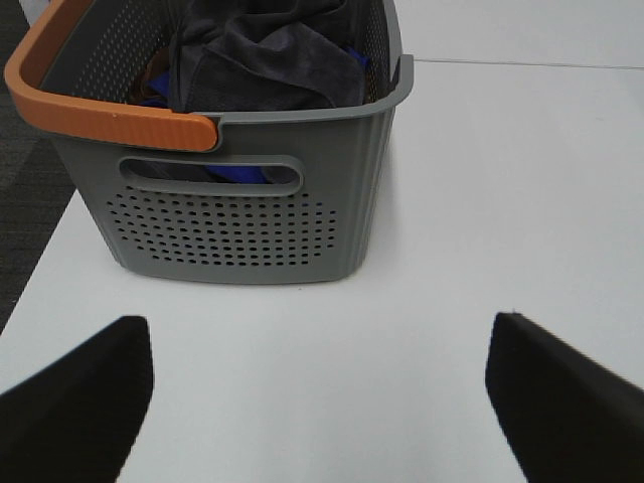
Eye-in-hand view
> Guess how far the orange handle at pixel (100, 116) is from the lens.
Maybe 11.3 inches.
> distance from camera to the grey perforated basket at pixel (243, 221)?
The depth is 14.3 inches.
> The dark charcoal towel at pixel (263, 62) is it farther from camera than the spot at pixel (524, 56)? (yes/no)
No.
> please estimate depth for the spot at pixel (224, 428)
I'd estimate 14.0 inches.
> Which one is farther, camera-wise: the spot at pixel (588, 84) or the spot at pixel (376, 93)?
That's the spot at pixel (588, 84).
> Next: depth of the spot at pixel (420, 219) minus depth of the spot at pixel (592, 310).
Approximately 2.6 inches.
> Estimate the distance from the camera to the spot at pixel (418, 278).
The depth is 17.7 inches.
